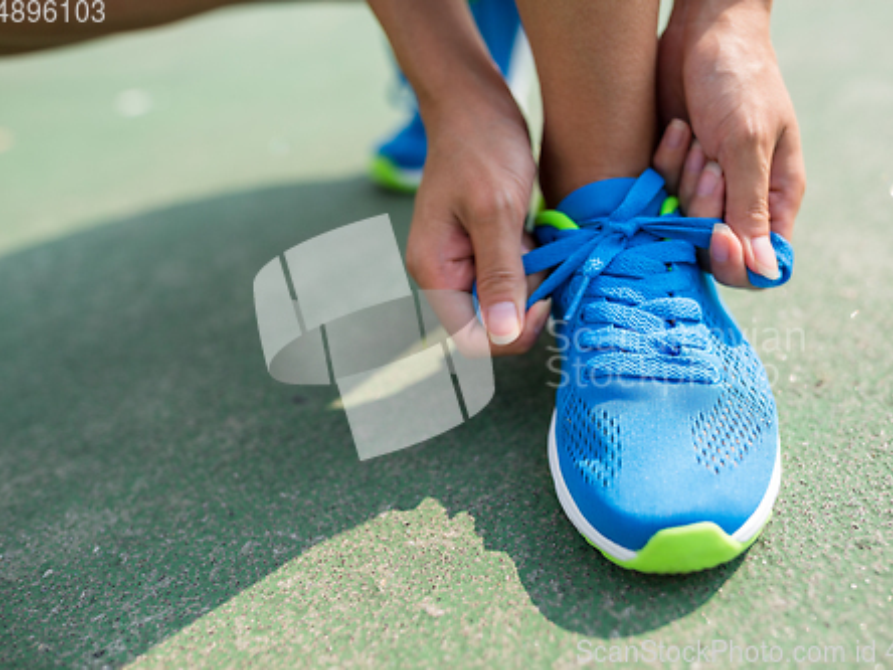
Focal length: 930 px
[request] Judging by the image, how wide do you think the blue running shoe at [654, 383] is? In cm, please.
[reply] About 8.8 cm, judging by the image.
[request] From this vantage point, how far off is the blue running shoe at [654, 383]? In cm, please.
[reply] 39.8 cm.
